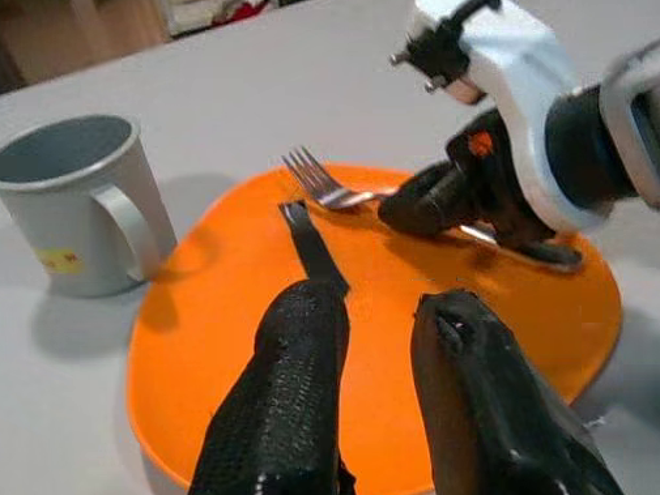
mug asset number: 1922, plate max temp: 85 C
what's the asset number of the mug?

The mug's asset number is 1922.

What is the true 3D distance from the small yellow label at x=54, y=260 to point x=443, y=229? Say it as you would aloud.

Two hundred three millimetres.

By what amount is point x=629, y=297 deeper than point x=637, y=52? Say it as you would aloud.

Eighty-six millimetres.

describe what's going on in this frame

A black-fingered gripper reaches in from the bottom over an orange plate on a pale table. Another robot gripper on the right is at the fork lying across the plate, and a dark strip also lies on the plate. A grey mug with a yellow label stands to the left.

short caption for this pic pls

Two robot grippers over an orange plate

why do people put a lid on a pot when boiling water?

A lid traps heat and steam, so the water boils faster and uses less energy.

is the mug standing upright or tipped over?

Standing upright

